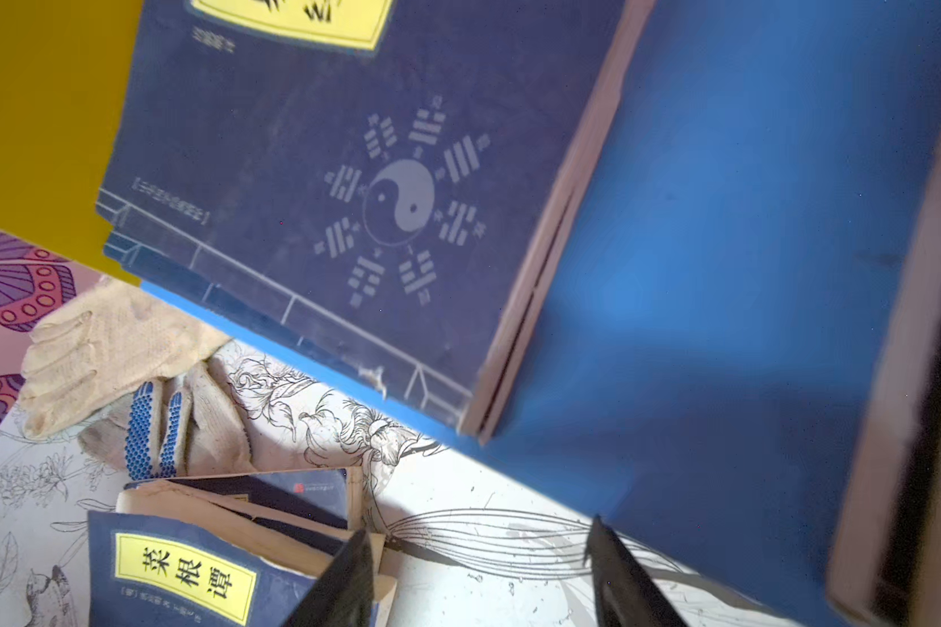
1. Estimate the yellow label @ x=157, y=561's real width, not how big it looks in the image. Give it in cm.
3.0
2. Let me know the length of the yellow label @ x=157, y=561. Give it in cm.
9.2
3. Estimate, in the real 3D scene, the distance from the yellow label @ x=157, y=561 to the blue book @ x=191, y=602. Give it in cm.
3.2
